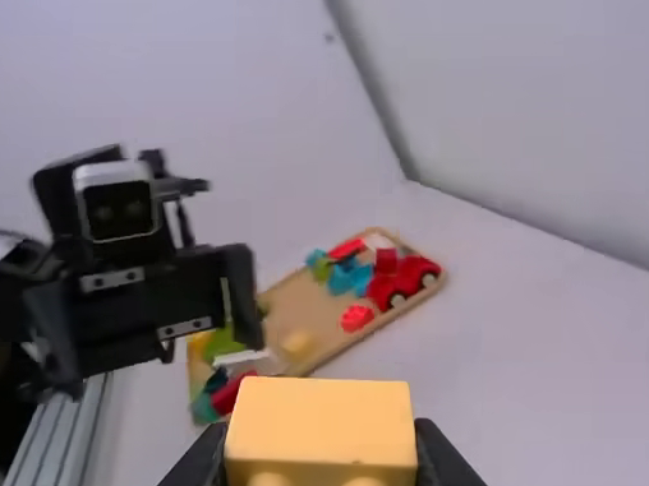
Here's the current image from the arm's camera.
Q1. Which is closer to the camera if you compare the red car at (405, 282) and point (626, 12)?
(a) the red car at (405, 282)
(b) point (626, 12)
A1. b

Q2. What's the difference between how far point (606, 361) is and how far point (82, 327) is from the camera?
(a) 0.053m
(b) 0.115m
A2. b

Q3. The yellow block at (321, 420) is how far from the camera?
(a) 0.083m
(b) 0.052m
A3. a

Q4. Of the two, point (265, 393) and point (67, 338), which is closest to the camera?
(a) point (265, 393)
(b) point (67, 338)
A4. a

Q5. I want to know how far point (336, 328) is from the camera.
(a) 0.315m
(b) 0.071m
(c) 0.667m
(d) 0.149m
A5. c

